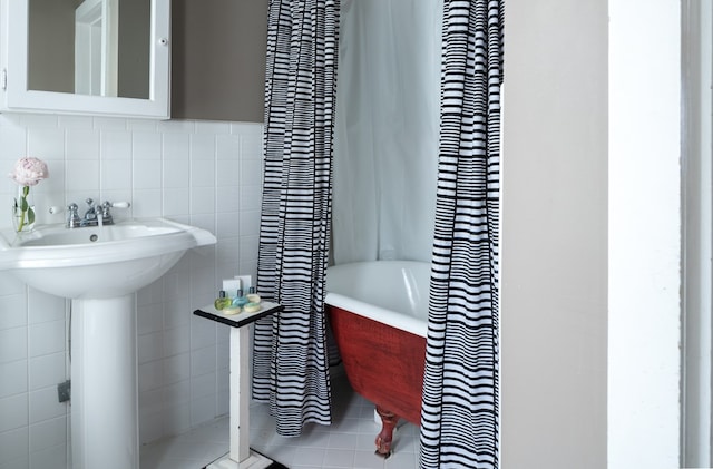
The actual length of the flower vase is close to 0.14 m.
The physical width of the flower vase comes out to 0.07 m.
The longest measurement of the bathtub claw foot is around 0.17 m.
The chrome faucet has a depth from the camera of 2.30 m.
